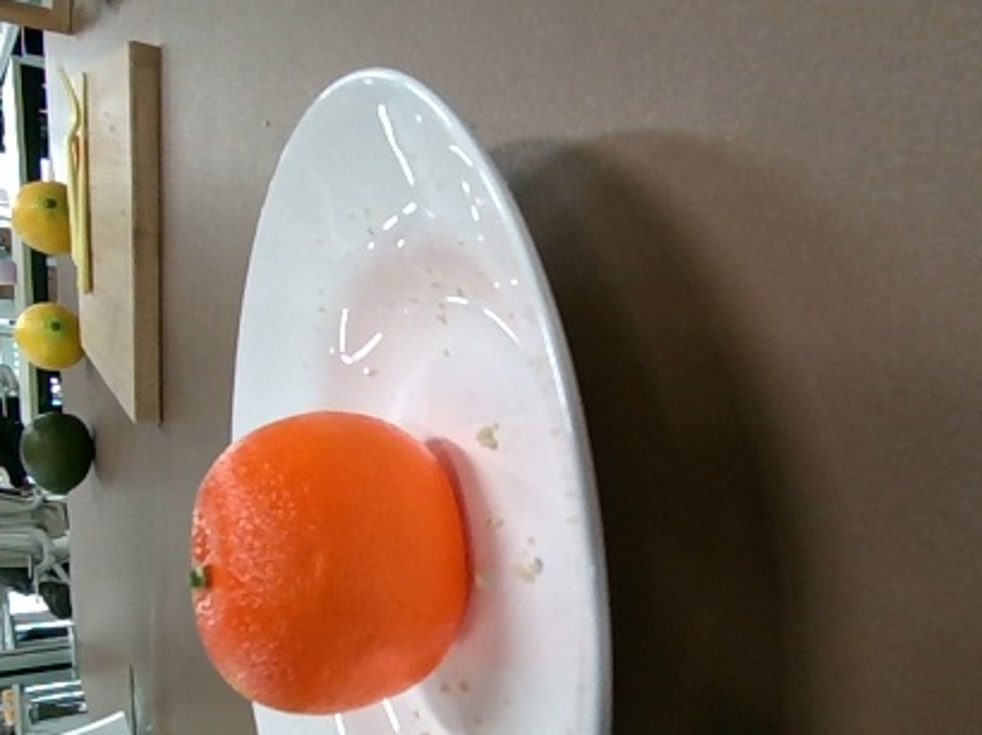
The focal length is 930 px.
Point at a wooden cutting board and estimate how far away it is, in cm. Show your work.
Location: (120, 310)
Opposite edges: (119, 400), (121, 51)
Size in pixels = sqrt((121 - 119)^2 + (400 - 51)^2) = 349 px
Real size: about 23.7 cm
Depth = focal length * real size / size in pixels = 930 * 23.7 / 349 = 63.2 cm
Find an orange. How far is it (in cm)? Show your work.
Location: (326, 520)
Opposite edges: (330, 412), (330, 712)
Size in pixels = 712 - 412 = 300 px
Real size: about 7.1 cm
Depth = focal length * real size / size in pixels = 930 * 7.1 / 300 = 22.0 cm
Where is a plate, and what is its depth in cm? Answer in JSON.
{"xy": [396, 288], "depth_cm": 24.7}
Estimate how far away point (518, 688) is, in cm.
21.9
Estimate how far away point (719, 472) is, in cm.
16.5
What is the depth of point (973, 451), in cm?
12.4
